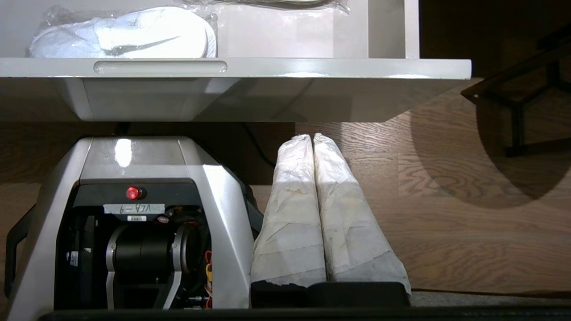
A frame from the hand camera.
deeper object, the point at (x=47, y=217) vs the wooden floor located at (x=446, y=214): The wooden floor located at (x=446, y=214)
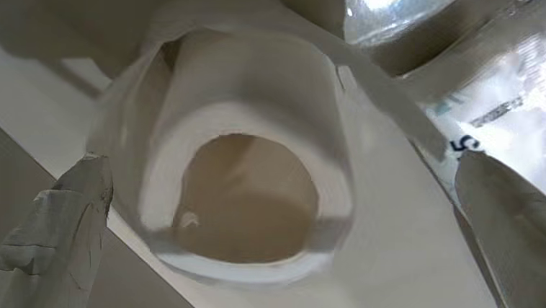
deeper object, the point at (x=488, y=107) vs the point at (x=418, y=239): The point at (x=418, y=239)
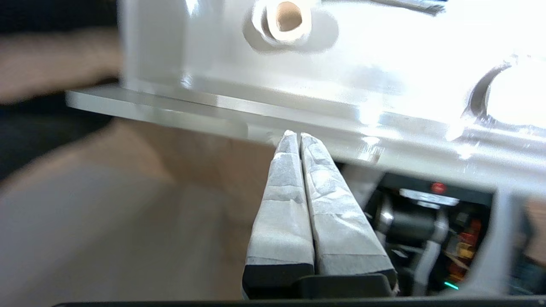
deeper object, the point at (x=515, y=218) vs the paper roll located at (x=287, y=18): The point at (x=515, y=218)
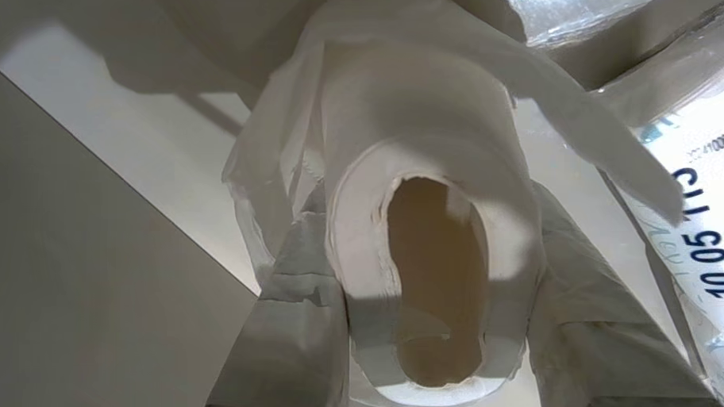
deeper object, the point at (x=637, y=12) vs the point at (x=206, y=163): The point at (x=206, y=163)
